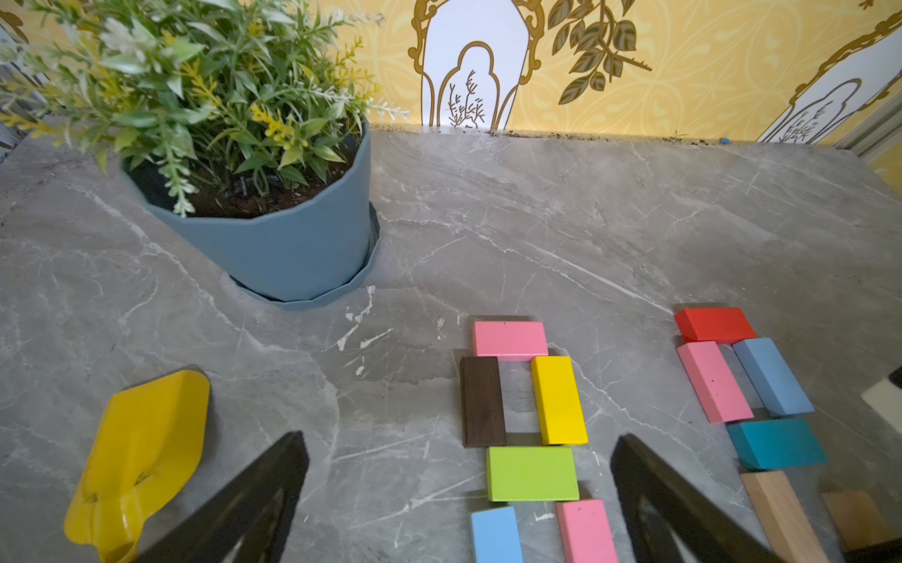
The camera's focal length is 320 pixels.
| L/R offset from the gripper to the dark brown block at (480,378) | 2.1 cm right |
| sensor-to-yellow scoop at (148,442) distance | 19.2 cm |
| the pink bar at (725,405) along-axis offset from the jaw tips | 12.0 cm |
| the red block at (721,325) distance from fingertips | 31.7 cm |
| the teal block at (775,444) from gripper fingertips | 29.7 cm |
| forward end effector travel left to the dark brown block at (480,378) | 11.9 cm |
